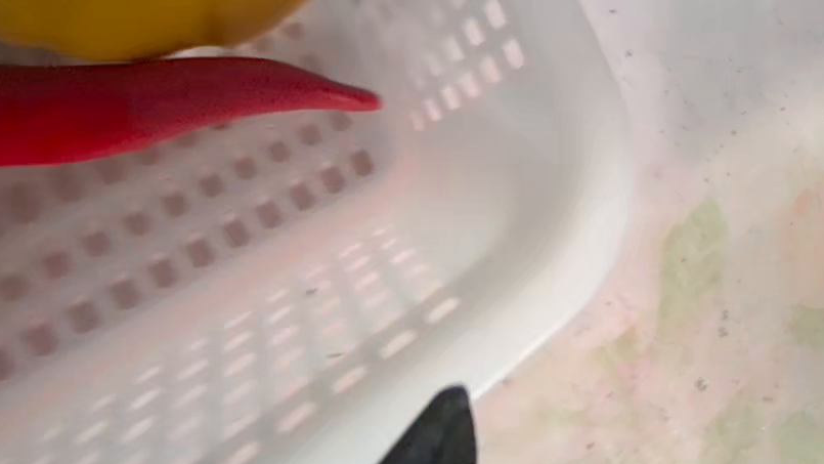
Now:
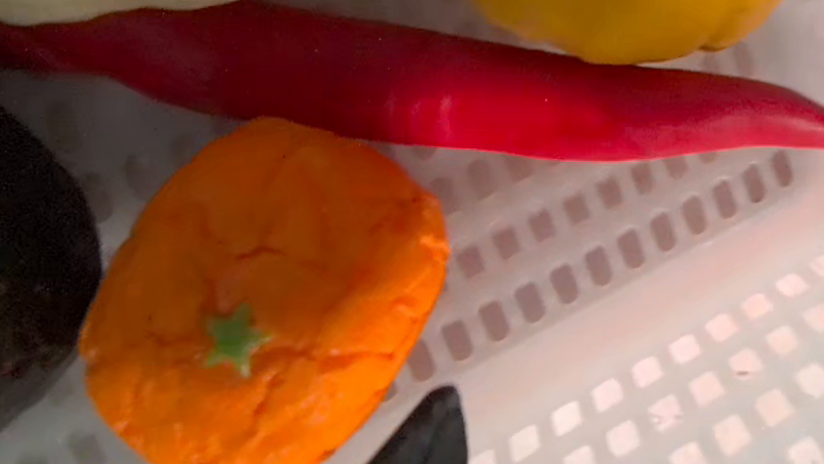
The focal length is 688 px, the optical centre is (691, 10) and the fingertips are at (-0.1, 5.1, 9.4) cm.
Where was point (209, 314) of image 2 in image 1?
out of view
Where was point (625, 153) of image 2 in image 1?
[140, 138]
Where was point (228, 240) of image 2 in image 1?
out of view
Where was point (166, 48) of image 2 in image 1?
out of view
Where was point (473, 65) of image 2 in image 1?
out of view
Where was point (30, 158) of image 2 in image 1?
out of view
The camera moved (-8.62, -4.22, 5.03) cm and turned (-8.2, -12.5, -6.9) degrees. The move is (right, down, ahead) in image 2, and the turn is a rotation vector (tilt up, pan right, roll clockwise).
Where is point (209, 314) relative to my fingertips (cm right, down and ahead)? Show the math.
Match in image 1: out of view, so can't triangulate
Depth ≈ 12.0 cm
Right of the camera ≈ -8.4 cm
Down from the camera ≈ 4.9 cm
From the fingertips = (right, down, depth) - fingertips = (-8.4, 4.9, 12.0) - (-0.1, 5.1, 9.4) = (-8.3, -0.2, 2.6) cm
Is that point where the fingertips would close? no
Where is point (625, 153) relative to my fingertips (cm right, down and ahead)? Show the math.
Match in image 1: (140, 138)
Lens distortion: small
Without the rotation = (140, 138) rotated by (8.2, 12.5, 6.9) degrees = (352, -21)
Disparity in x = 352 - 625 = -273 px
Pixels from centre = 352 - 691 = -339 px
Depth = (focal length × move right - pixels from centre × move ahead) / disparity = (688 × (-8.62) - (-339) × 5.03) / (-273) = (-5930.56 - (-1705.17)) / (-273) = -4225.39 / (-273) = 15.5 cm
Right of the camera ≈ -1.5 cm
Down from the camera ≈ 3.0 cm
From the fingertips = (right, down, depth) - fingertips = (-1.5, 3.0, 15.5) - (-0.1, 5.1, 9.4) = (-1.4, -2.1, 6.1) cm
Is that point where the fingertips would close? no
